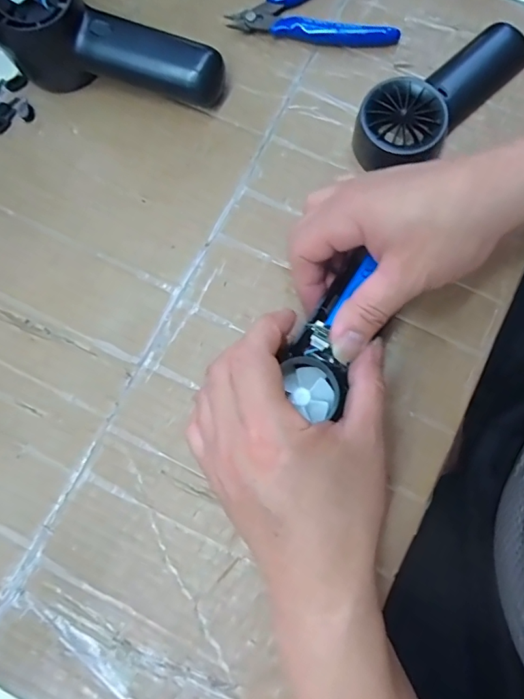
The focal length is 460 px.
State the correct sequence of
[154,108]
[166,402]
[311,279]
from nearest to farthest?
[311,279] → [166,402] → [154,108]

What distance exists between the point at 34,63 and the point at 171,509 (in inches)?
12.06

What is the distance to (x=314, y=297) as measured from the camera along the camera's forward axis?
0.890ft

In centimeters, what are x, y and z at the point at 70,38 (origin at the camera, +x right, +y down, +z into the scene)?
(-12.4, -20.5, 30.2)

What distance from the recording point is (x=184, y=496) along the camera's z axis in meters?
0.288

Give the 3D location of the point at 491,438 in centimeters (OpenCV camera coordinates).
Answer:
(19.7, 7.5, 37.9)

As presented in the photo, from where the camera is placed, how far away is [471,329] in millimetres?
286

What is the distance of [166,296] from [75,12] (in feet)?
0.632

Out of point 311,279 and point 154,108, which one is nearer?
point 311,279

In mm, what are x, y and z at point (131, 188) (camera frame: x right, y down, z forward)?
(-89, -113, 323)

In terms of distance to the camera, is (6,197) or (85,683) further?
(6,197)

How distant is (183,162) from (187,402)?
0.547 feet

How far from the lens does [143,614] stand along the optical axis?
0.929 ft

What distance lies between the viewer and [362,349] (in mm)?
247

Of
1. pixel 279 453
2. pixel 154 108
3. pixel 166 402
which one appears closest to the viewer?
pixel 279 453

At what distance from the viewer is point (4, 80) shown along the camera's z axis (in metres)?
0.353

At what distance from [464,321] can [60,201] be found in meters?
0.285

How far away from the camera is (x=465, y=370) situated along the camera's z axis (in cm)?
28.2

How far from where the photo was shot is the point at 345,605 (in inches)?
8.23

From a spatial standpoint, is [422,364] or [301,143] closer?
[422,364]

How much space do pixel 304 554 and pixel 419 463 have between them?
4.15 inches

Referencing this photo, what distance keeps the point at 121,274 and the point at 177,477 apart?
0.445 ft

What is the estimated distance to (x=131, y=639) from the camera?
28.2 centimetres
